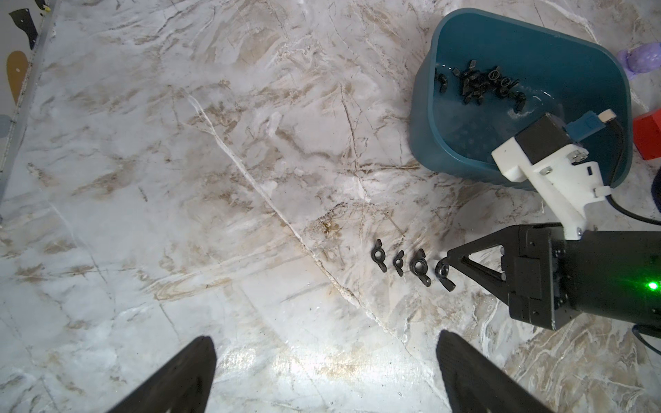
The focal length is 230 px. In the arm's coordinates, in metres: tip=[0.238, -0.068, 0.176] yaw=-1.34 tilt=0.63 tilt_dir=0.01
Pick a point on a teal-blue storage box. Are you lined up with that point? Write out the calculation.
Teal-blue storage box: at (418, 135)
Where the gripper would land if lowered vertically: (303, 286)
Error right in the picture ≈ 0.125 m
Error up in the picture ≈ 0.156 m
Picture right, in the arm's axes = (cos(yaw), sin(yaw)) = (cos(-1.34), sin(-1.34)) = (0.229, -0.973)
Picture up, in the arm's axes = (-sin(yaw), cos(yaw)) = (0.973, 0.229)
Move = error right × picture right + error up × picture up = 0.125 × (0.229, -0.973) + 0.156 × (0.973, 0.229) = (0.180, -0.086) m
New position = tip + move = (0.238, -0.068) + (0.180, -0.086) = (0.418, -0.154) m
Distance to move = √(0.180² + (-0.086)²) = 0.199 m
Lined up (within 0.02 m)? 0.199 ≥ 0.02, so no
